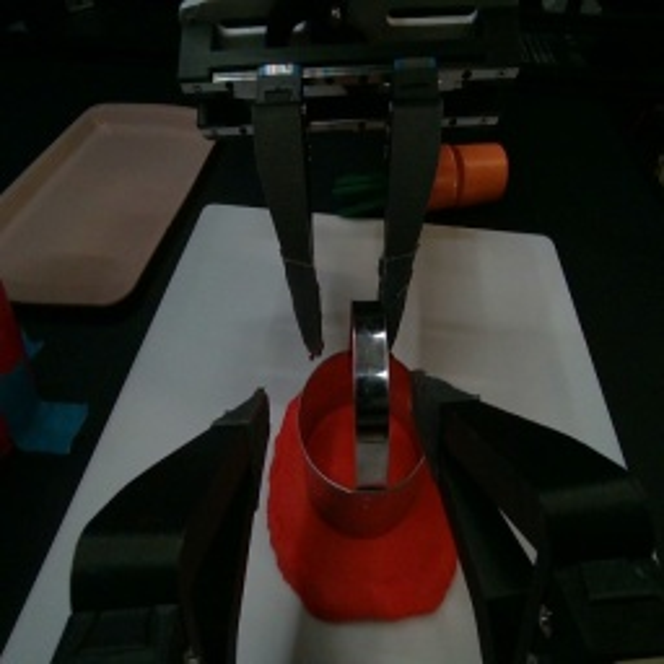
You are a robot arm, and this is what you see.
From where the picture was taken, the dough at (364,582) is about 0.182 metres away.
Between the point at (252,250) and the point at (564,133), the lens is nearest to the point at (252,250).
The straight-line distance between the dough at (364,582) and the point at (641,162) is 0.410 metres.
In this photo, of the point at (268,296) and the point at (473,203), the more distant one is the point at (473,203).
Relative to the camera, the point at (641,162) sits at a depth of 0.389 metres.
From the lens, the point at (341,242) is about 0.325 metres away.
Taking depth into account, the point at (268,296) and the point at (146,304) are 0.087 metres apart.
